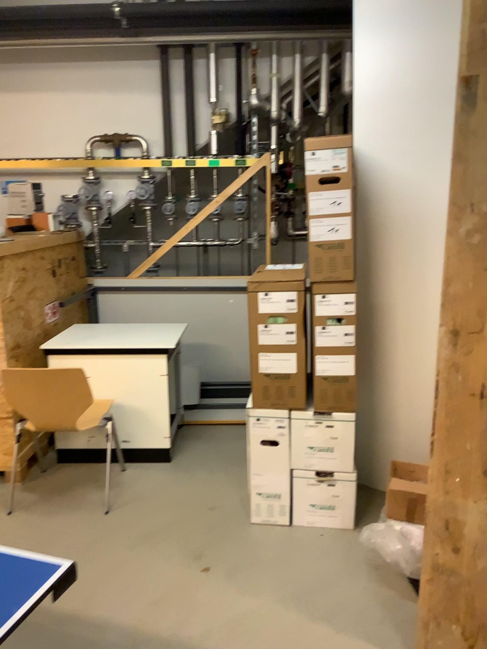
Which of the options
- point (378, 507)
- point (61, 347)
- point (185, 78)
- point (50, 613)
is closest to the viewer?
point (50, 613)

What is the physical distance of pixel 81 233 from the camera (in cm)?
462

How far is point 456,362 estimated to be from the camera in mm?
1675

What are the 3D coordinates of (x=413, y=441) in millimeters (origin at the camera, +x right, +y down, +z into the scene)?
(875, 634, 2758)

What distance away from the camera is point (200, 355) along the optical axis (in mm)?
4406

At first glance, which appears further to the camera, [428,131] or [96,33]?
[96,33]

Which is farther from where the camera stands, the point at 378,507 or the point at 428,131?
the point at 378,507

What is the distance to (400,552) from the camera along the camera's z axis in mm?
2295

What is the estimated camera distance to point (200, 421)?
400 centimetres

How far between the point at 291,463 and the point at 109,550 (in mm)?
944

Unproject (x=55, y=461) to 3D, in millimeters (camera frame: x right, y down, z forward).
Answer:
(-1160, 896, 3348)

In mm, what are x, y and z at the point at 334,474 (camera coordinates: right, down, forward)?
(444, 753, 2588)

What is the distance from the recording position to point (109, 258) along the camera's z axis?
16.1 feet

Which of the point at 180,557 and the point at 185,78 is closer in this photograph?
the point at 180,557

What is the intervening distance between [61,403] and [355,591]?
163 centimetres

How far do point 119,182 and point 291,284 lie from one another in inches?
112

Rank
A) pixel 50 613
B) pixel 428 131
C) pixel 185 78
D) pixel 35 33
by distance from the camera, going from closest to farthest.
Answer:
pixel 50 613, pixel 428 131, pixel 35 33, pixel 185 78

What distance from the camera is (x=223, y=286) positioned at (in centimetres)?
430

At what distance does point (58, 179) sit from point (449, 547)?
4.11 meters

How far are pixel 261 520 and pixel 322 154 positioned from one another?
1756 millimetres

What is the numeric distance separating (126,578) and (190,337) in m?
2.27

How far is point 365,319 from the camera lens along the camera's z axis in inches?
109

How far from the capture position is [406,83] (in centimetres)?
238
